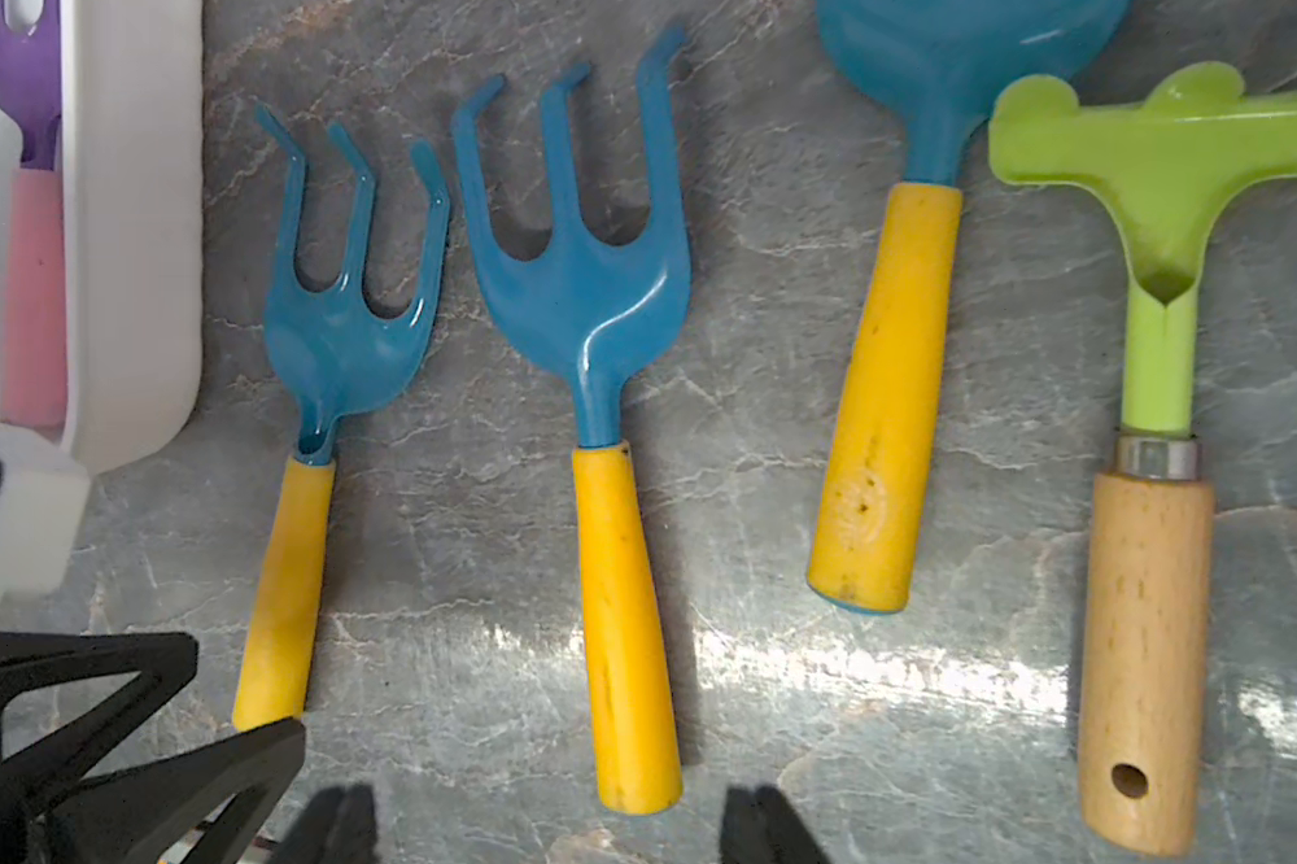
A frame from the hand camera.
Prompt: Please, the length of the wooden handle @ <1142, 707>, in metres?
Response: around 0.078 metres

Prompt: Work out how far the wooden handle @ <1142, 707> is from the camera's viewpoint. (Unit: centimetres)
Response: Roughly 19.7 centimetres from the viewpoint.

